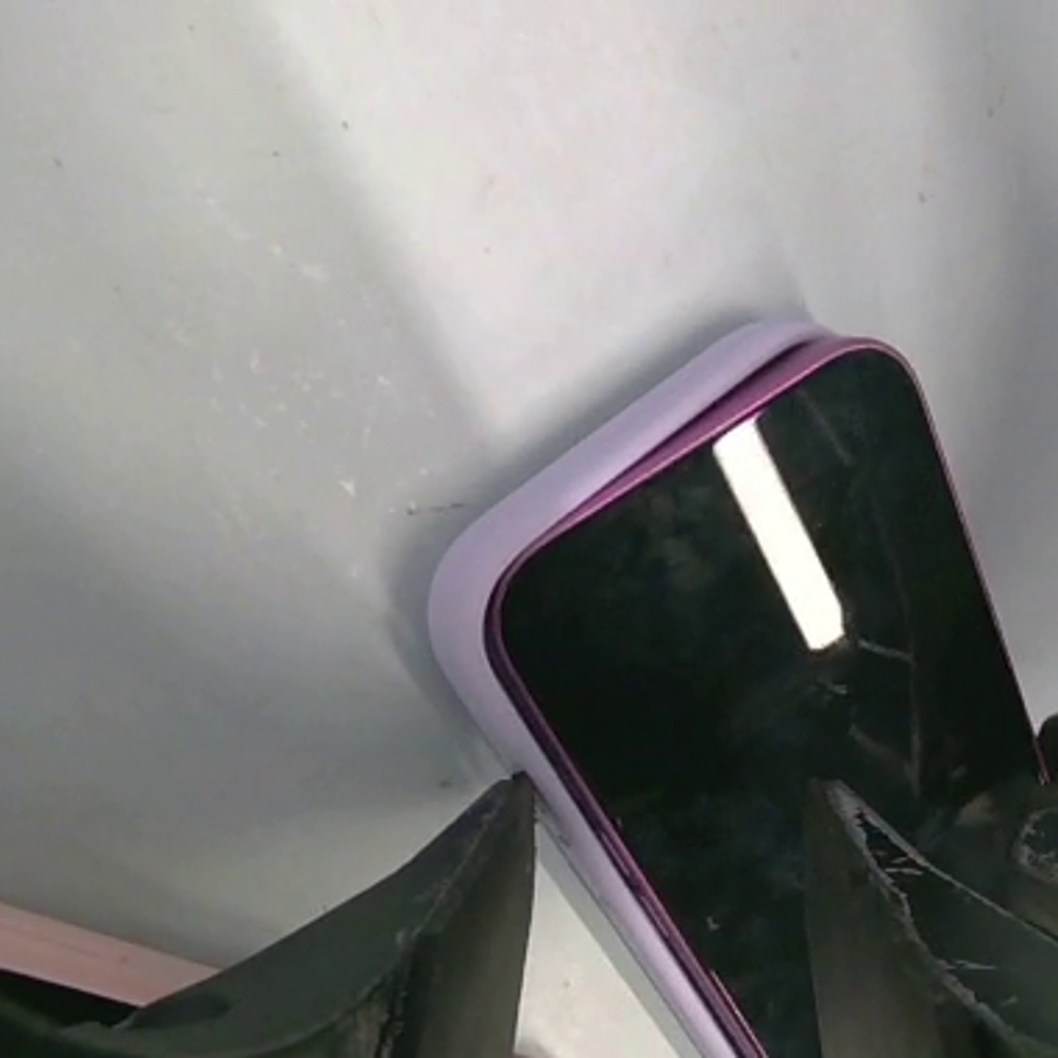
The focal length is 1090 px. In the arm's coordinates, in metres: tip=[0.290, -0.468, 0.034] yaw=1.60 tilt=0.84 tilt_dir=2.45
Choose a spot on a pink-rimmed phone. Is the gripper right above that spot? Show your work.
Pink-rimmed phone: at (728, 611)
Going straight down, the gripper lands at: (664, 805)
Offset right in the image ≈ 0.009 m
Offset up in the image ≈ 0.027 m
Image right, in the arm's axes = (cos(yaw), sin(yaw)) = (cos(1.60), sin(1.60)) = (-0.029, 1.000)
Image up, in the arm's axes = (-sin(yaw), cos(yaw)) = (-1.000, -0.029)
Move = offset right × image right + offset up × image up = 0.009 × (-0.029, 1.000) + 0.027 × (-1.000, -0.029) = (-0.027, 0.008) m
New position = tip + move = (0.290, -0.468) + (-0.027, 0.008) = (0.263, -0.460) m
Distance to move = √((-0.027)² + 0.008²) = 0.028 m
Lined up (within 0.02 m)? 0.028 ≥ 0.02, so no
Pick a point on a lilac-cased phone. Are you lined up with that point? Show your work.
Lilac-cased phone: at (758, 363)
Going straight down, the gripper lands at: (664, 805)
Offset right in the image ≈ 0.018 m
Offset up in the image ≈ 0.059 m
Image right, in the arm's axes = (cos(yaw), sin(yaw)) = (cos(1.60), sin(1.60)) = (-0.029, 1.000)
Image up, in the arm's axes = (-sin(yaw), cos(yaw)) = (-1.000, -0.029)
Move = offset right × image right + offset up × image up = 0.018 × (-0.029, 1.000) + 0.059 × (-1.000, -0.029) = (-0.060, 0.016) m
New position = tip + move = (0.290, -0.468) + (-0.060, 0.016) = (0.230, -0.452) m
Distance to move = √((-0.060)² + 0.016²) = 0.062 m
Lined up (within 0.02 m)? 0.062 ≥ 0.02, so no
